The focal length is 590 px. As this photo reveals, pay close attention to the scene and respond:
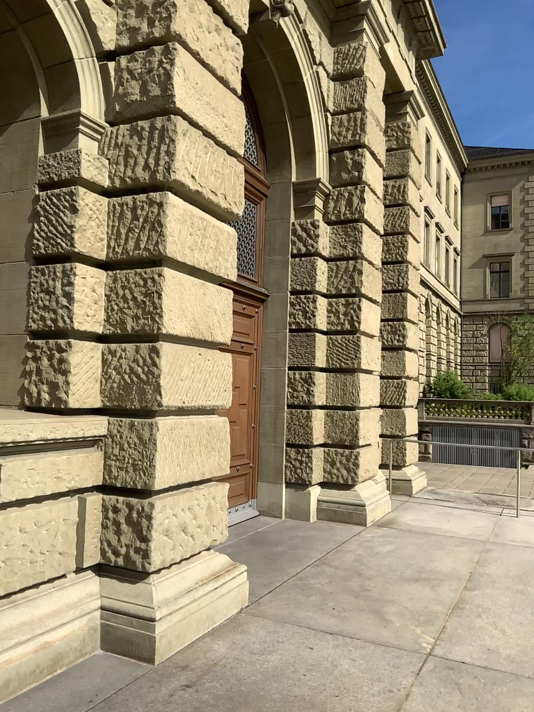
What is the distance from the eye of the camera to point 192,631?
12.8 ft

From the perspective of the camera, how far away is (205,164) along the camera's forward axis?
428 cm

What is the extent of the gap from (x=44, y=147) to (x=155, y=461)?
2.33 metres

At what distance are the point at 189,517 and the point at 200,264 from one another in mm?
1815

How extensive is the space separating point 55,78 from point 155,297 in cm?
171

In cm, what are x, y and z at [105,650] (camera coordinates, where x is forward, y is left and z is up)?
(374, 101, -192)

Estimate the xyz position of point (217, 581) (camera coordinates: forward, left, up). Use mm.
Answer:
(4168, 346, -1646)

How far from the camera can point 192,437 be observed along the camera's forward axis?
4.16 m

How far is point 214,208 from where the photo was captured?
4367 millimetres

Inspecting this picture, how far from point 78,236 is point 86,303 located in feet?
1.53

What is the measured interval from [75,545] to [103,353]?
4.06 ft

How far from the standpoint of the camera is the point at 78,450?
377 cm

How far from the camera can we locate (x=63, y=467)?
12.0 feet

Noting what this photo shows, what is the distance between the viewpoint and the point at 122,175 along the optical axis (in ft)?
13.5

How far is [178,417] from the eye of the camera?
159 inches

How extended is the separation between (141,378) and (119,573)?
1.29 metres

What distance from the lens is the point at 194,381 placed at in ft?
13.7

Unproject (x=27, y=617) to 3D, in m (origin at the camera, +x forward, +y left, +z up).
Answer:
(3.24, 1.31, -1.48)
